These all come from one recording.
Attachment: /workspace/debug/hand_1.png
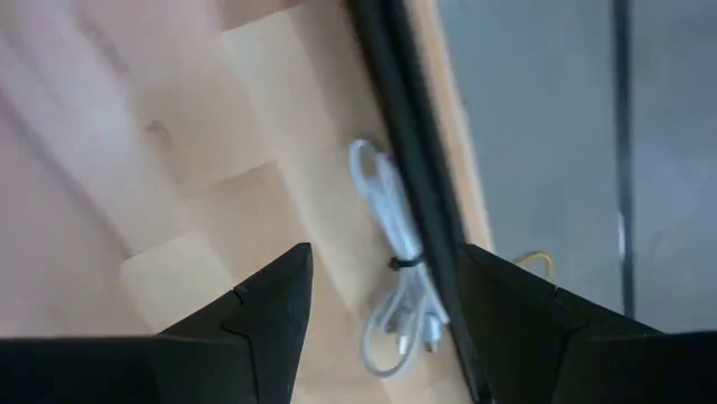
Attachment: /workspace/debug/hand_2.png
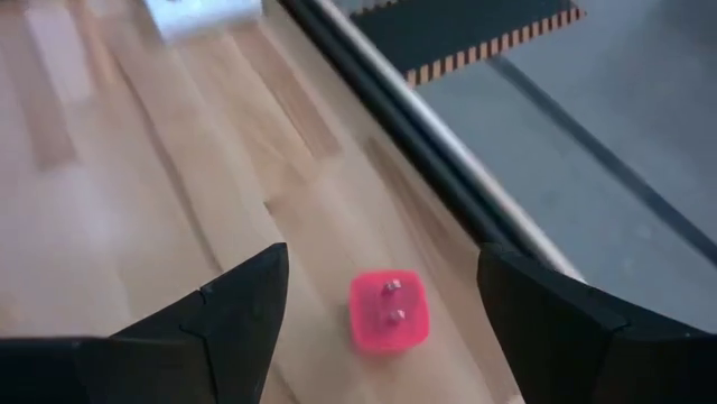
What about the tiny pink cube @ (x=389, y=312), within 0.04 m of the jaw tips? No.
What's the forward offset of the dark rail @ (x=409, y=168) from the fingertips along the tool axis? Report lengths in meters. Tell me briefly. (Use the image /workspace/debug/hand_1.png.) 0.070 m more.
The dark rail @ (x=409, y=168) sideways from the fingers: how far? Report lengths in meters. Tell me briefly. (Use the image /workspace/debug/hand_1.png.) Roughly 0.014 m right.
